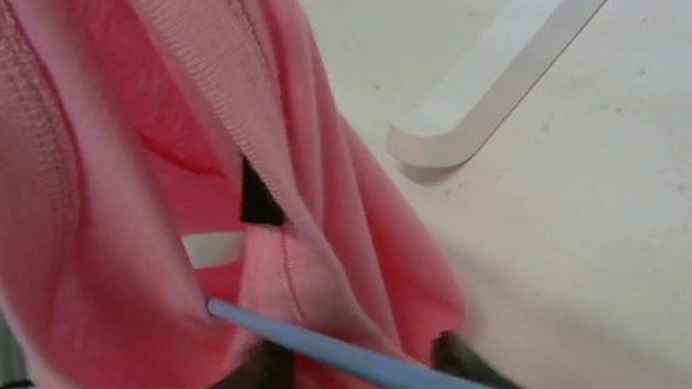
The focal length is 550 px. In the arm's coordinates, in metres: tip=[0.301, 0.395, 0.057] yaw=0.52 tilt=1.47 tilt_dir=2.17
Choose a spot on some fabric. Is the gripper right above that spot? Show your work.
Fabric: at (77, 171)
Spot straight below the gripper: (362, 343)
Error right in the picture ≈ -0.017 m
Error up in the picture ≈ 0.014 m
Picture right, in the arm's axes = (cos(yaw), sin(yaw)) = (cos(0.52), sin(0.52)) = (0.868, 0.497)
Picture up, in the arm's axes = (-sin(yaw), cos(yaw)) = (-0.497, 0.868)
Move = error right × picture right + error up × picture up = -0.017 × (0.868, 0.497) + 0.014 × (-0.497, 0.868) = (-0.022, 0.004) m
Goal = tip + move = (0.301, 0.395) + (-0.022, 0.004) = (0.279, 0.399) m
Distance to move = √((-0.022)² + 0.004²) = 0.022 m
Lined up (within 0.02 m)? 0.022 ≥ 0.02, so no
